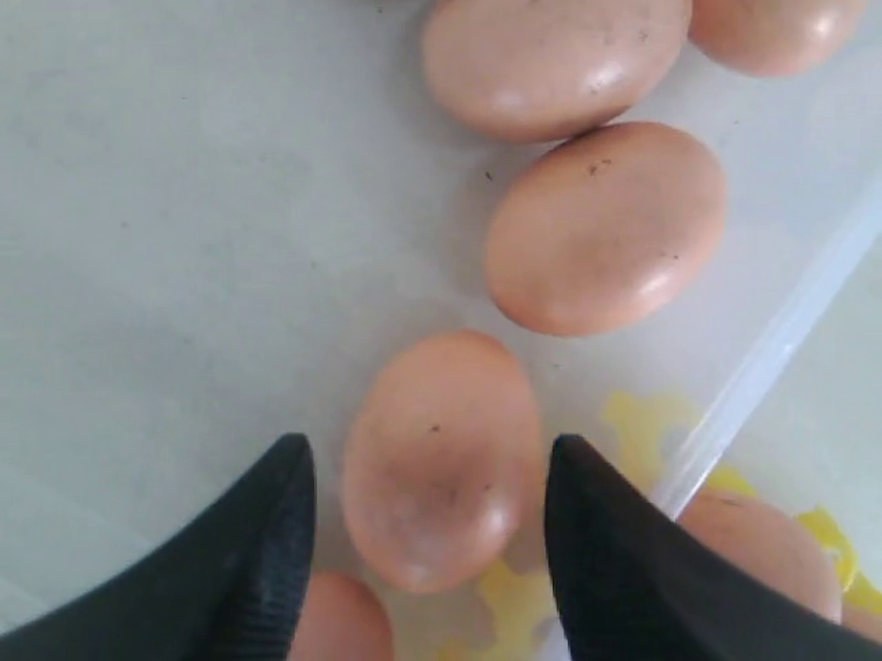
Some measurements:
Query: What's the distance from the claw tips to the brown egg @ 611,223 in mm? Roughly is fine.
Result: Estimated at 59 mm.
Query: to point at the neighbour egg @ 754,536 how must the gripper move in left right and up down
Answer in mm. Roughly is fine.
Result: It needs 62 mm to the right and 17 mm down.
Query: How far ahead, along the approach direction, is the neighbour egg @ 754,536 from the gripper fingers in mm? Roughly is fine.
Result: Estimated 6 mm.
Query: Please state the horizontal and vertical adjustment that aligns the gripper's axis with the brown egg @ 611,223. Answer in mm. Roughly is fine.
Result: Aligning the claw with the brown egg @ 611,223 in the end effector's frame takes 34 mm to the right and 40 mm up.
